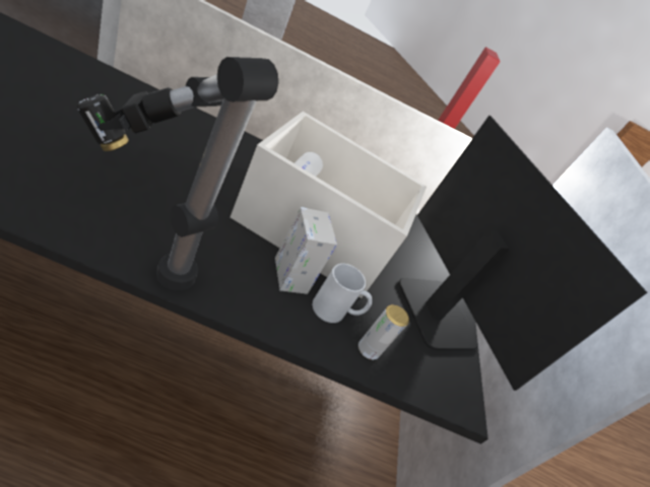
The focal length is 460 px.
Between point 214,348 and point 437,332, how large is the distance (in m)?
0.793

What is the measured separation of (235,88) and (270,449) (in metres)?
1.141

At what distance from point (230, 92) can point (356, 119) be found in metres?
1.010

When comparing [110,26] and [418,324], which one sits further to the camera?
[110,26]

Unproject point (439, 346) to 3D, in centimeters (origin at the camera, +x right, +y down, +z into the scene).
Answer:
(27.4, 24.7, 109.9)

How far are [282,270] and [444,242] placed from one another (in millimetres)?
440

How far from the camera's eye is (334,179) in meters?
1.262

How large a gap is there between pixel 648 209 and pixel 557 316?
0.336 meters

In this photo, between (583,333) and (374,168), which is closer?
(583,333)

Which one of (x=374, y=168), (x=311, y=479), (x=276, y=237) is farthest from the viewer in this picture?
(x=311, y=479)

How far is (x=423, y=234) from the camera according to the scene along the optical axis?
4.737 ft

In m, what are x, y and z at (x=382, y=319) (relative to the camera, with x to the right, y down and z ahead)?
(0.117, 0.154, 0.934)

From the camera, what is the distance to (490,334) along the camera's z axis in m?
1.029

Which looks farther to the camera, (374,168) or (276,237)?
(374,168)

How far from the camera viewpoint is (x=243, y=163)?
131.7 cm

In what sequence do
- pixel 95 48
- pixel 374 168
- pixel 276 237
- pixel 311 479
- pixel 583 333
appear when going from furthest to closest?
pixel 95 48, pixel 311 479, pixel 374 168, pixel 276 237, pixel 583 333

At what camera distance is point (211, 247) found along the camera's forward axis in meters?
1.039

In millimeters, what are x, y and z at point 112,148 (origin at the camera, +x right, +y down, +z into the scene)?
(-454, -202, 978)

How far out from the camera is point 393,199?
1.231 meters

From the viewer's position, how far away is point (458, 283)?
3.593 feet

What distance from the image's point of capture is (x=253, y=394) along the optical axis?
4.924 ft

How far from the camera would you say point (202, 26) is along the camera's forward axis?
1494mm

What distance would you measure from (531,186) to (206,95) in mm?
687
